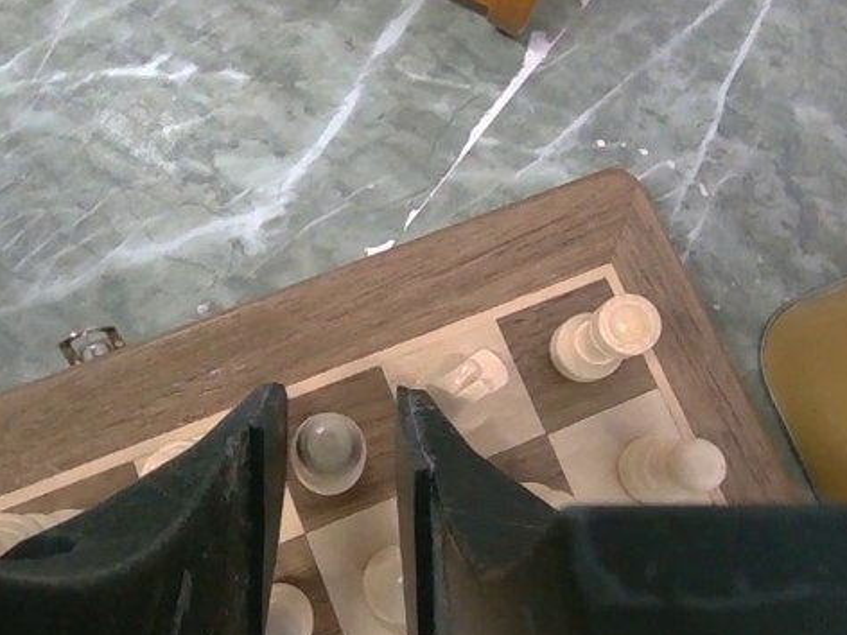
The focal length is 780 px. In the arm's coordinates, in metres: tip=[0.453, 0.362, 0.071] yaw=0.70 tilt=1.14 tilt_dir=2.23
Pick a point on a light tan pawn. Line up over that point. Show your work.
Light tan pawn: pixel (602, 336)
Spot straight below the gripper: (336, 428)
Offset right in the picture: about 0.054 m
Offset up in the picture: about 0.016 m
Picture right, in the arm's axes = (cos(yaw), sin(yaw)) = (cos(0.70), sin(0.70)) = (0.765, 0.644)
Picture up, in the arm's axes = (-sin(yaw), cos(yaw)) = (-0.644, 0.765)
Move = offset right * picture right + offset up * picture up = 0.054 * (0.765, 0.644) + 0.016 * (-0.644, 0.765) = (0.031, 0.047) m
New position = tip + move = (0.453, 0.362) + (0.031, 0.047) = (0.484, 0.409) m
Length of the move = sqrt(0.031^2 + 0.047^2) = 0.056 m
Lined up before the move (within 0.02 m)? 0.056 >= 0.02, so no
